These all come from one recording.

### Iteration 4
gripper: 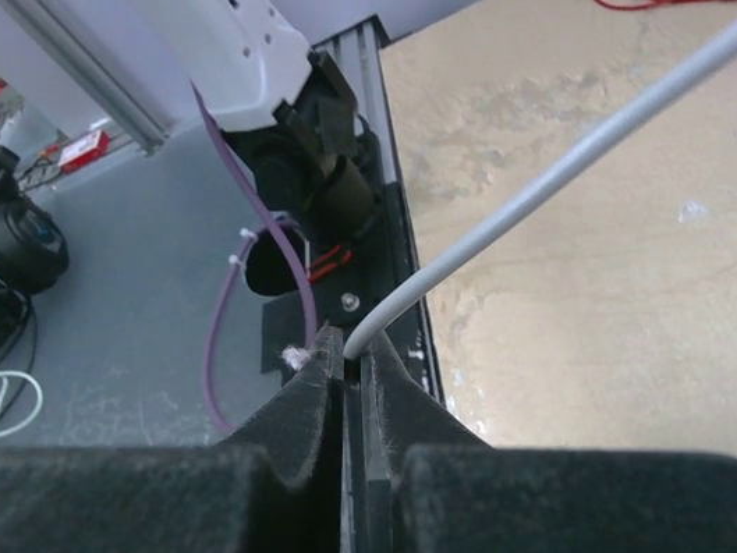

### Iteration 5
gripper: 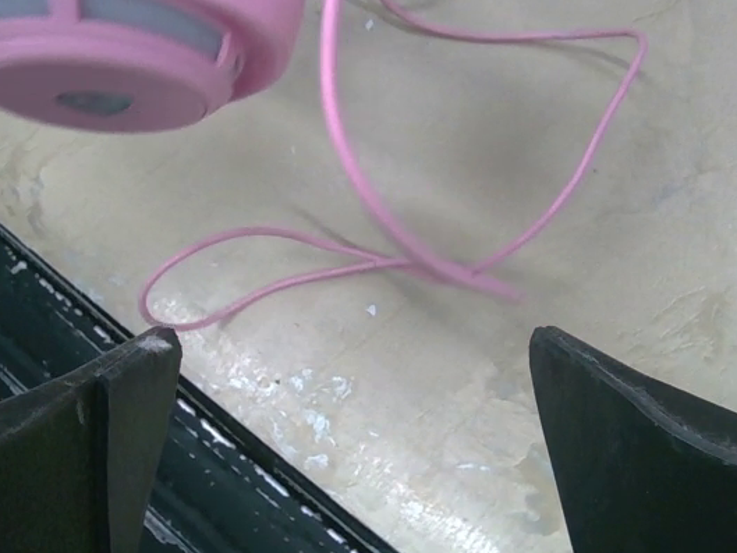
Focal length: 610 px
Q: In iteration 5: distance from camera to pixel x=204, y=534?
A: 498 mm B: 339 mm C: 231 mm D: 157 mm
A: B: 339 mm
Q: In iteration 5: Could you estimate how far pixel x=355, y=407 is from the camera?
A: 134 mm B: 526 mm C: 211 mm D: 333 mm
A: D: 333 mm
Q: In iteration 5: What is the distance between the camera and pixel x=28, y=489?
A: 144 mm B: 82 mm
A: B: 82 mm
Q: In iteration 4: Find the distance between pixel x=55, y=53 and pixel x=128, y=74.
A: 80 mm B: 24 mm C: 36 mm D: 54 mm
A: A: 80 mm
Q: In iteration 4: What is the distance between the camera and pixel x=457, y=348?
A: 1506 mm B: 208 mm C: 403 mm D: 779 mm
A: C: 403 mm
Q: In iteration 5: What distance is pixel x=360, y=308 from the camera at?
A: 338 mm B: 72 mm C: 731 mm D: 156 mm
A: A: 338 mm
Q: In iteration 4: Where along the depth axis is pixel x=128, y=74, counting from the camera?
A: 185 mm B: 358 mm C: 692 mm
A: C: 692 mm
